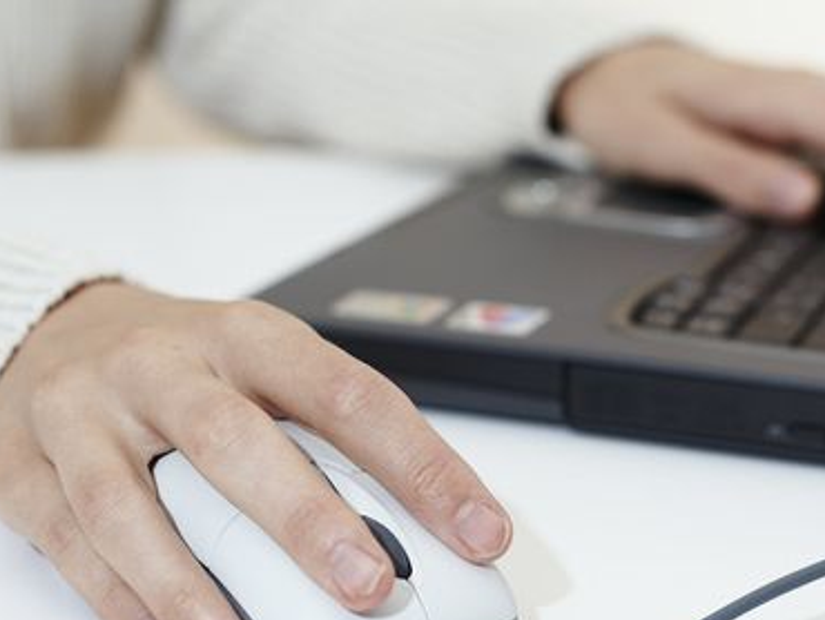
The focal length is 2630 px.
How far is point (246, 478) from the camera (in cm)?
64.9
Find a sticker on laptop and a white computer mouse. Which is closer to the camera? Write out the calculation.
Sticker on laptop: pixel (391, 306), depth ≈ 81.9 cm
White computer mouse: pixel (311, 614), depth ≈ 62.6 cm
Depths: 62.6 < 81.9
Closer: white computer mouse
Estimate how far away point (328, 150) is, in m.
1.161
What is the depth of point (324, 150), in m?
1.163
